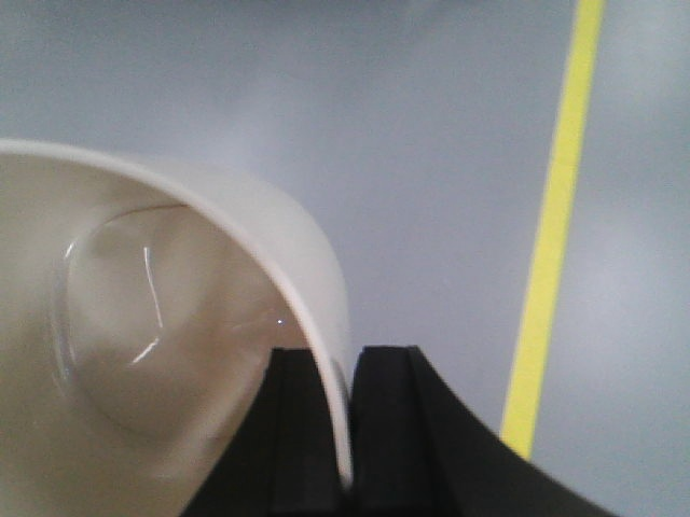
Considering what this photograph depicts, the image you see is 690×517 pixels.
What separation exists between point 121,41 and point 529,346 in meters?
1.352

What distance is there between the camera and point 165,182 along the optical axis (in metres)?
0.105

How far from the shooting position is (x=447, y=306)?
1104mm

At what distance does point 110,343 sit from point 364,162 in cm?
109.1

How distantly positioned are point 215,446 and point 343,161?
1.121 m

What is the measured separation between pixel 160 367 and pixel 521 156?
1150 millimetres

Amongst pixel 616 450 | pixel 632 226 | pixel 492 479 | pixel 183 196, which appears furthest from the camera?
pixel 632 226

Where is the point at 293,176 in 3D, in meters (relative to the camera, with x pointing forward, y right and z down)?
(1.275, -0.121, -0.156)

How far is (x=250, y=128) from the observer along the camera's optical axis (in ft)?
4.426

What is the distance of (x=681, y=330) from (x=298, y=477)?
117.0 centimetres

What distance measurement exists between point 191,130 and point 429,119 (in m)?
0.602

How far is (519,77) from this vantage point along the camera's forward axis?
1317 millimetres

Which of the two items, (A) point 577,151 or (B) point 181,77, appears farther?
(B) point 181,77

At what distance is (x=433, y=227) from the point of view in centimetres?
117.9

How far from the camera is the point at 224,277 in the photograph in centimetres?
19.7

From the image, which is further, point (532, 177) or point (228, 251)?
point (532, 177)

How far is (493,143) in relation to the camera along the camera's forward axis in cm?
124.9

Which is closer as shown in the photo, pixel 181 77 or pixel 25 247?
pixel 25 247

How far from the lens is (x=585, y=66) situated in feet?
4.298

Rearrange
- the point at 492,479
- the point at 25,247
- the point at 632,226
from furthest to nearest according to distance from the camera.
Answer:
the point at 632,226 → the point at 25,247 → the point at 492,479

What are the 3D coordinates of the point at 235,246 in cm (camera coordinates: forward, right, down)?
(18.2, -3.7, 0.2)

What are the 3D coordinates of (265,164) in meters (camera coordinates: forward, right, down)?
(1.298, -0.192, -0.187)

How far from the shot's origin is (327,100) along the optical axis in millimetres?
1355
